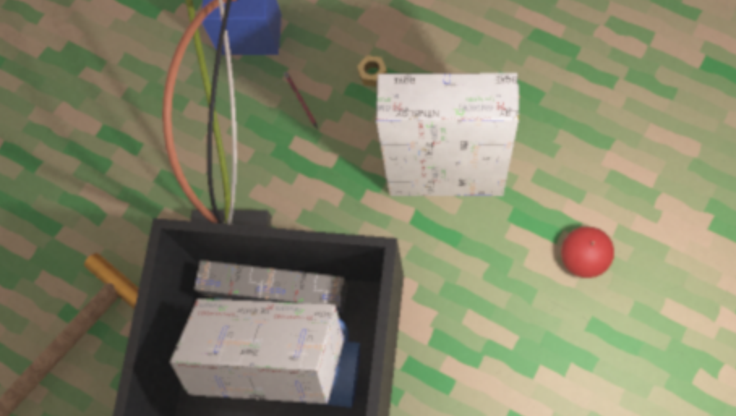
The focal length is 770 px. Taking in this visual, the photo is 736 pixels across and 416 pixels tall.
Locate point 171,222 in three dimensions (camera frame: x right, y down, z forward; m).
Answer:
(-0.239, 0.018, 0.944)

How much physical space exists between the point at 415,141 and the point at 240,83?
37.8 cm

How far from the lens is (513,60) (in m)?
1.174

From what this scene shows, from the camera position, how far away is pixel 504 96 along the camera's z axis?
889mm

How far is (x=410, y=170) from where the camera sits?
102.6 cm

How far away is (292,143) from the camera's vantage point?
3.800 ft

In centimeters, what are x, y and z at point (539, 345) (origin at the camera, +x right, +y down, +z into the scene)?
(23.1, 18.6, 101.6)

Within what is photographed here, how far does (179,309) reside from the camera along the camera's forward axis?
101.7 cm

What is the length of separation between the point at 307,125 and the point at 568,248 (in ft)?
1.406

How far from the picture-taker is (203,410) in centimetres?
102.4

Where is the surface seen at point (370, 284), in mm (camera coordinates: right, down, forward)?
(4, 106, 1066)

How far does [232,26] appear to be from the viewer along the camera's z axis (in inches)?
45.20

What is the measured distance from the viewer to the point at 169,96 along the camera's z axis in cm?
89.1

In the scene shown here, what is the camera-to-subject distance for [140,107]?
120.4 centimetres
